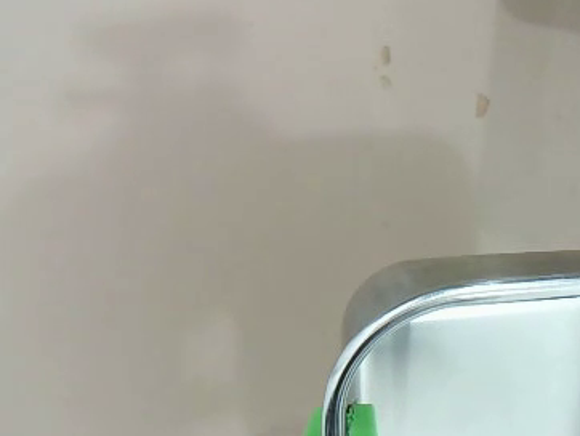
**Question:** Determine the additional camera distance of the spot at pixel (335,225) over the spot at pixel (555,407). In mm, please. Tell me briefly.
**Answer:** 126 millimeters.

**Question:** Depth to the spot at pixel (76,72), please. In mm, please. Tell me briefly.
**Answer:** The camera is 299 millimeters from the spot at pixel (76,72).

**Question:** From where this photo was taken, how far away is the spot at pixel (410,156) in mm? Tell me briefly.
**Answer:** Looks like 306 millimeters.

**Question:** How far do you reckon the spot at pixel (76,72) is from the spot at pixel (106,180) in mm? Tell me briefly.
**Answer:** Straight line: 62 millimeters.

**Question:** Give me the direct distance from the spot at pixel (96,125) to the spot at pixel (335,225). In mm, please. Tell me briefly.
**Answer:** Somewhere around 141 millimeters.

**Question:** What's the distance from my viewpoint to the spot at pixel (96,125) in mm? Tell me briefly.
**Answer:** 304 millimeters.

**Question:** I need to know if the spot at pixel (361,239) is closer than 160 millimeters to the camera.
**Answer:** No.

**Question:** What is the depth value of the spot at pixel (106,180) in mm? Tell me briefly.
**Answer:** The camera is 309 millimeters from the spot at pixel (106,180).

